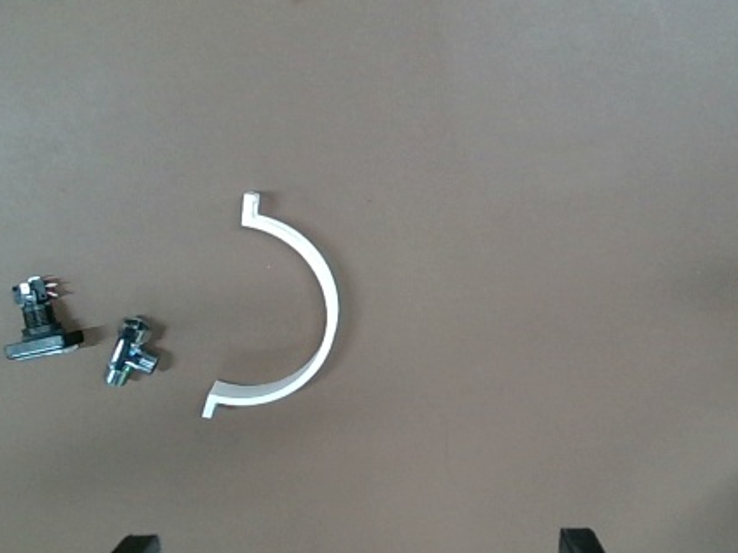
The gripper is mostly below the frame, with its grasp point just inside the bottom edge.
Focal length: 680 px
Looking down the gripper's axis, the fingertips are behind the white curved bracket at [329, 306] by 15 inches.
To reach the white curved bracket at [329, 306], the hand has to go left.
